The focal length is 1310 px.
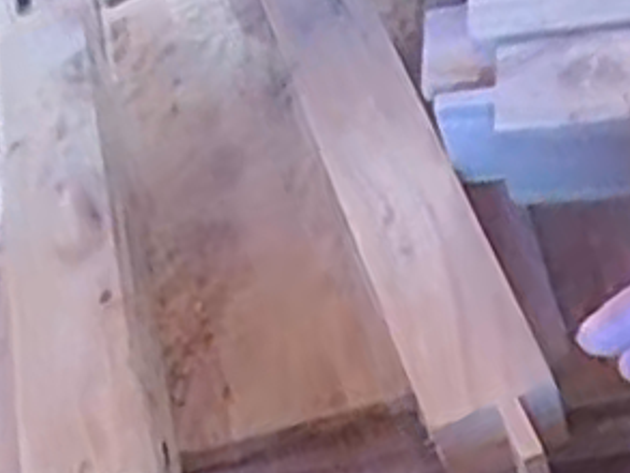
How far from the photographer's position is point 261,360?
2.256 ft

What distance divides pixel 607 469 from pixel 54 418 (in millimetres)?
307

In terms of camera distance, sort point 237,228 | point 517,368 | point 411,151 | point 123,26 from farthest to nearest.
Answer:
point 123,26 > point 237,228 > point 411,151 > point 517,368

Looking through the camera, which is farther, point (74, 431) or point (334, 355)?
point (334, 355)

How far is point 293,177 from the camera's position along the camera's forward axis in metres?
0.754

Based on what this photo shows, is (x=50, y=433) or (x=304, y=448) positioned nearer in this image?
(x=50, y=433)

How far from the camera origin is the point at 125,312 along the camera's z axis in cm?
66.0

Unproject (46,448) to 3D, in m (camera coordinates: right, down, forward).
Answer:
(-0.119, 0.094, 0.597)

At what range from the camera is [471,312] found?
61.1 cm

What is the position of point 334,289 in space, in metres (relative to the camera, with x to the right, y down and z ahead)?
(0.010, 0.028, 0.705)

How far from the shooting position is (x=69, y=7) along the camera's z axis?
0.800m

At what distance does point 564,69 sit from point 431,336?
0.140 meters

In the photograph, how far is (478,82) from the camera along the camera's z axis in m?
0.630

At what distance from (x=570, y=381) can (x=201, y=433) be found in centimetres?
19.1

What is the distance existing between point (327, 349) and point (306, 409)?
0.035 meters

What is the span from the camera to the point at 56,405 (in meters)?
0.607

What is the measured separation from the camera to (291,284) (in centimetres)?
71.2

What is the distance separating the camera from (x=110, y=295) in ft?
2.175

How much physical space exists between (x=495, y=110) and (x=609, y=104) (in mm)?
52

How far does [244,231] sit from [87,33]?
0.505ft

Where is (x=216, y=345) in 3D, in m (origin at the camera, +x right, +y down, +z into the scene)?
(-0.052, 0.057, 0.701)

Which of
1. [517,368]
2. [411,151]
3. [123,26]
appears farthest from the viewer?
[123,26]

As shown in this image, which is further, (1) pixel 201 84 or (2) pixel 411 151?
(1) pixel 201 84
